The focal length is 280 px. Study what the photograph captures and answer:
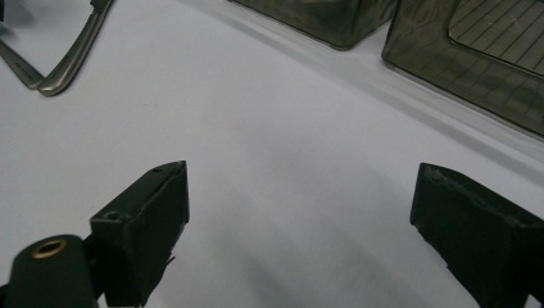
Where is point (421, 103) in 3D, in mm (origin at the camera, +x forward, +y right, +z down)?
(174, 94, -32)

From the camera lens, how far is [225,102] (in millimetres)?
184

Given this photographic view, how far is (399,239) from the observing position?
0.406ft

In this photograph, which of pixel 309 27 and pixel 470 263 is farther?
pixel 309 27

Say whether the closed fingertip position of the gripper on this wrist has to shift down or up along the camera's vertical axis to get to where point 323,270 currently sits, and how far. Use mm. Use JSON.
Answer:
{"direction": "down", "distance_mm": 43}

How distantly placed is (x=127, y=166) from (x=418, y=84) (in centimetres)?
18.9

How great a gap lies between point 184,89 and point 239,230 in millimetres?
113

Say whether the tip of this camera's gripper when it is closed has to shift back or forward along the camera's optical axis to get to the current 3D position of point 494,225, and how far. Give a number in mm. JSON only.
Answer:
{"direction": "back", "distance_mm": 50}

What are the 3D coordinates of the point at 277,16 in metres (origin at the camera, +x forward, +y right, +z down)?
(0.234, 0.005, -0.116)

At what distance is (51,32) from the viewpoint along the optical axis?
257 millimetres

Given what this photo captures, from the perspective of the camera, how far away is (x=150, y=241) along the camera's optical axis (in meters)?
0.067

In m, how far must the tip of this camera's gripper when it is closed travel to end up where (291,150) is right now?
0.045

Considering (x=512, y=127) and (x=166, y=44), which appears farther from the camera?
(x=166, y=44)

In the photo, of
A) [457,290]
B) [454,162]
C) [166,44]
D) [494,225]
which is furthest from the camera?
[166,44]

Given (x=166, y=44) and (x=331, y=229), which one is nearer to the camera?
(x=331, y=229)

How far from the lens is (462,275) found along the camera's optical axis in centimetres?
7.2

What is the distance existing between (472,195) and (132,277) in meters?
0.083

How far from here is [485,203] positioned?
6.6cm

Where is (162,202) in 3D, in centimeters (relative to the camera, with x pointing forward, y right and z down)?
(7.2, -2.8, 1.2)

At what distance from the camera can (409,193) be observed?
137 mm

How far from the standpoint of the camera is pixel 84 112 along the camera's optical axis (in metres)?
0.187

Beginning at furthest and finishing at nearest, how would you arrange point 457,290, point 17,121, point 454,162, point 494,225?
point 17,121 → point 454,162 → point 457,290 → point 494,225

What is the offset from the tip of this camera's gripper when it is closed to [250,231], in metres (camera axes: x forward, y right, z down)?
(0.017, -0.019, 0.030)

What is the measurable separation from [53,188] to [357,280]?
0.162m

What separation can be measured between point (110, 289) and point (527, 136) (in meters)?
0.204

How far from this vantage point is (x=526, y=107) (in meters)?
0.146

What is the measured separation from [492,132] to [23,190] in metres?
0.262
